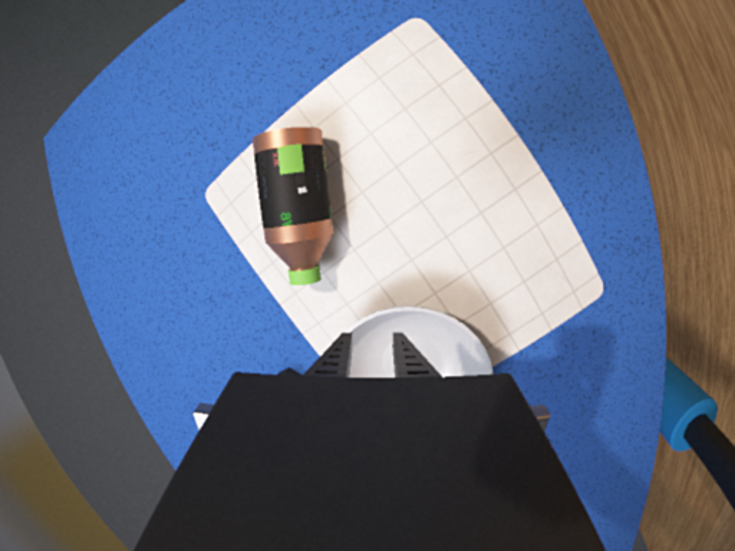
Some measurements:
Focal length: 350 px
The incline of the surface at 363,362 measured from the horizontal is 35 deg.
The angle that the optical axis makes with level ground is 72 deg.
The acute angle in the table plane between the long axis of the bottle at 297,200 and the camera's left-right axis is 84 deg.
